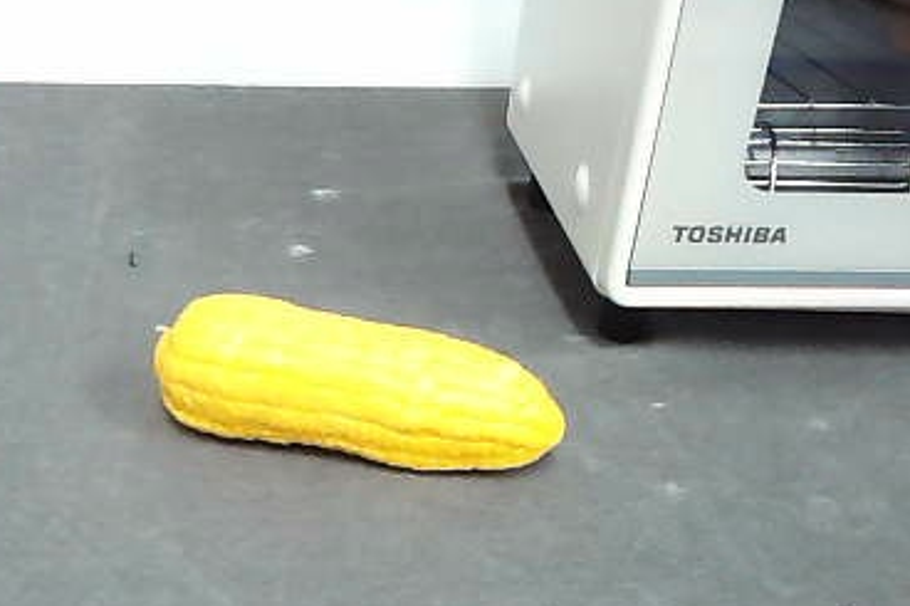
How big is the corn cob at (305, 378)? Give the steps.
Real size ≈ 13.7 cm
Endpoints: (153, 352), (568, 423)
Size in pixels = √((568 - 153)² + (423 - 352)²) = 421 px
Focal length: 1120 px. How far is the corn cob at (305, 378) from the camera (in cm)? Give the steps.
Distance from the camera = focal length · real size / size in pixels = 1120 · 13.7 / 421 = 36.4 cm
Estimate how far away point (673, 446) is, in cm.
38.3
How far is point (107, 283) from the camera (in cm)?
48.0
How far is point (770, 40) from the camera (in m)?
0.363
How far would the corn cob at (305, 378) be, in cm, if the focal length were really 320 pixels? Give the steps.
Distance from the camera = focal length · real size / size in pixels = 320 · 13.7 / 421 = 10.4 cm
